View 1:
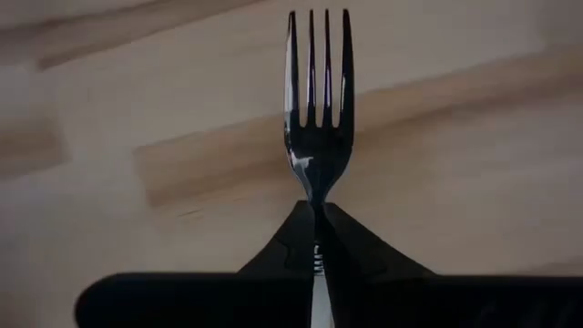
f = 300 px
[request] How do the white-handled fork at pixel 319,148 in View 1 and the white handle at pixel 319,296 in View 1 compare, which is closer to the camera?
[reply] the white-handled fork
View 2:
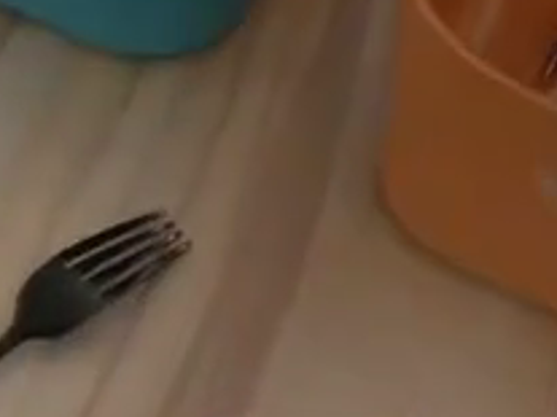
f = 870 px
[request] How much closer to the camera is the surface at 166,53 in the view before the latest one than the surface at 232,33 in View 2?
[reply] 9.8 inches
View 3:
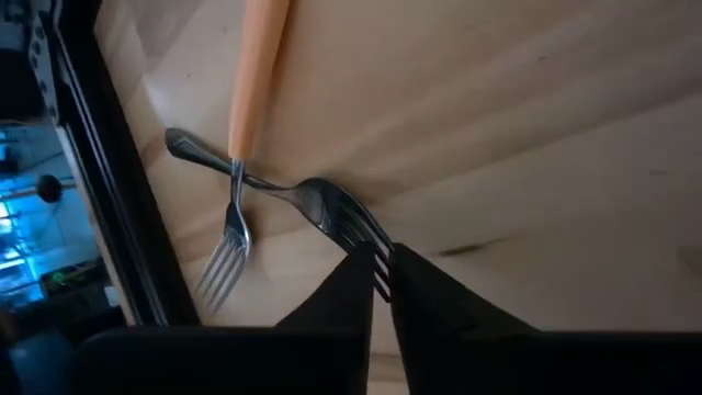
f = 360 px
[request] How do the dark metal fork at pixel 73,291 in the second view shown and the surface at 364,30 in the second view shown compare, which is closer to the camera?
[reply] the dark metal fork at pixel 73,291 in the second view shown
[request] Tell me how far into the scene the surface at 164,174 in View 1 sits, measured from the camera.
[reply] 5.0 inches
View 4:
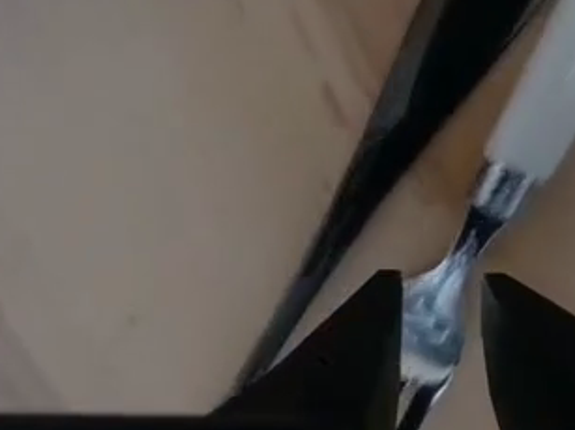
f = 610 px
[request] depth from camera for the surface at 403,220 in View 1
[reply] 5.2 inches
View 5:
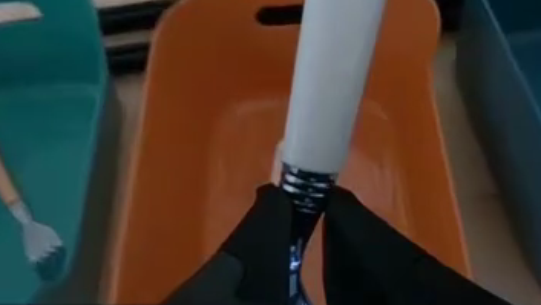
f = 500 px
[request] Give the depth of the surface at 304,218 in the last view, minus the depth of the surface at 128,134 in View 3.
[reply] -5.2 inches
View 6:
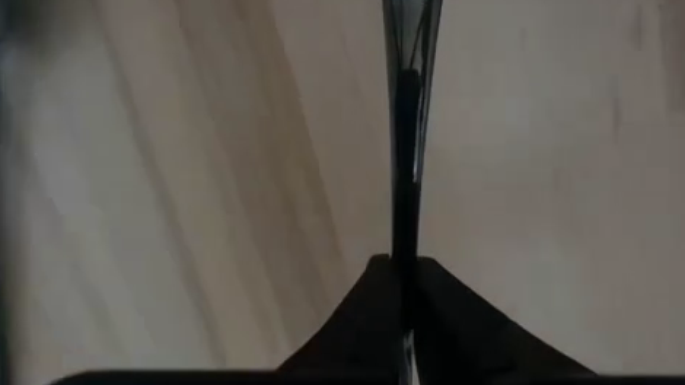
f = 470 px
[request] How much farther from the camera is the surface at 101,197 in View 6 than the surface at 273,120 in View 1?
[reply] 1.2 inches
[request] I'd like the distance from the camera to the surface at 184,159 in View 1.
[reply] 4.9 inches
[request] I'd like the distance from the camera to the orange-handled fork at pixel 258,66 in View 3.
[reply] 5.3 inches
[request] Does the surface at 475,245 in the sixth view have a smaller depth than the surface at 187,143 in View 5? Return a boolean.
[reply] true
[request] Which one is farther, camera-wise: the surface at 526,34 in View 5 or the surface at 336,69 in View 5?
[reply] the surface at 526,34 in View 5
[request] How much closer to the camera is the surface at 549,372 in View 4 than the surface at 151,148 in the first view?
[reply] 2.2 inches
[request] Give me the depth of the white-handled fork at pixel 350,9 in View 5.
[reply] 3.3 inches
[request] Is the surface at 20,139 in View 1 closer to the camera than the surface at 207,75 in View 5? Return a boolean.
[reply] true
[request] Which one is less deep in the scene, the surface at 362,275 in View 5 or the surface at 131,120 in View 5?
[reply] the surface at 362,275 in View 5
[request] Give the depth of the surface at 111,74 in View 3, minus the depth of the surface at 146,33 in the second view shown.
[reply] -4.2 inches
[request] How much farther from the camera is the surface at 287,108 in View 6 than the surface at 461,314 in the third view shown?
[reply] 3.2 inches
